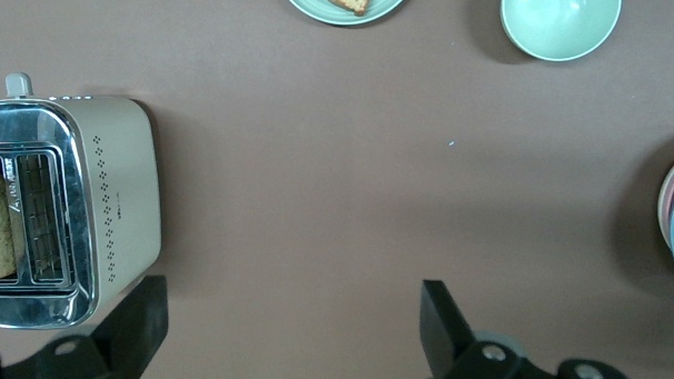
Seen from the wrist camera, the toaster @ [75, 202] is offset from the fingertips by 250 millimeters left.
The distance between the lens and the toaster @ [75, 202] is 451 millimeters.
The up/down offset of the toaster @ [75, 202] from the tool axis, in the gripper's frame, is 29 millimeters down.
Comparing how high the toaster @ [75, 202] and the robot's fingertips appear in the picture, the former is higher.
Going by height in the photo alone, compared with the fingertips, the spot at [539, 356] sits lower.
